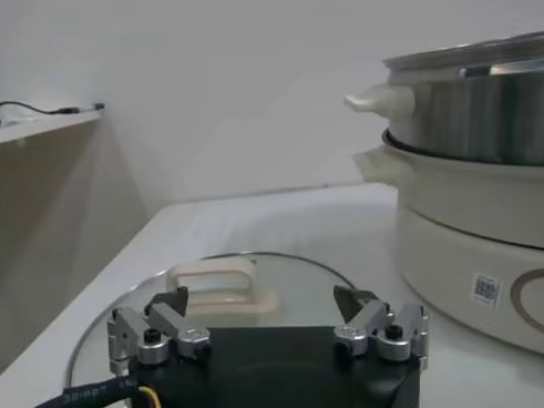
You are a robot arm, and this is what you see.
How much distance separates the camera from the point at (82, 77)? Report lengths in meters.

0.678 m

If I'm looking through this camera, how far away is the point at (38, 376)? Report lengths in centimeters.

31.5 cm

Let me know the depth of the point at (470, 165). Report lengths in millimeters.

259 mm

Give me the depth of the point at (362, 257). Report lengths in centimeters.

44.5 cm

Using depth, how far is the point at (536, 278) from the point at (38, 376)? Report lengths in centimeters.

41.2 cm

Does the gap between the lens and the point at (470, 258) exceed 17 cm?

yes

